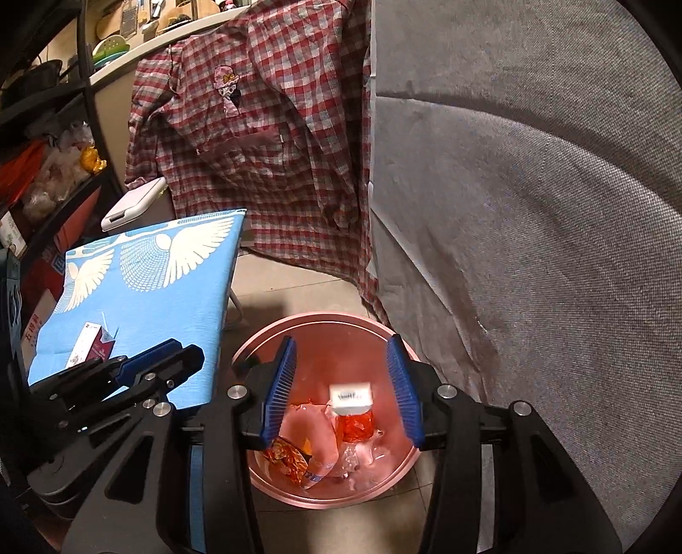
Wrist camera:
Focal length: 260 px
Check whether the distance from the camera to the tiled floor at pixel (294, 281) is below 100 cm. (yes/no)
Yes
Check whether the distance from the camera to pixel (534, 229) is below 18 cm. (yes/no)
Yes
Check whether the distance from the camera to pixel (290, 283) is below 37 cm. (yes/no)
No
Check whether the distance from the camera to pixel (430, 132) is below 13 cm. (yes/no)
No
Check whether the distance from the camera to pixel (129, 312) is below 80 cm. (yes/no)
Yes
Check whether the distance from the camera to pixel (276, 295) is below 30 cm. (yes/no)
No
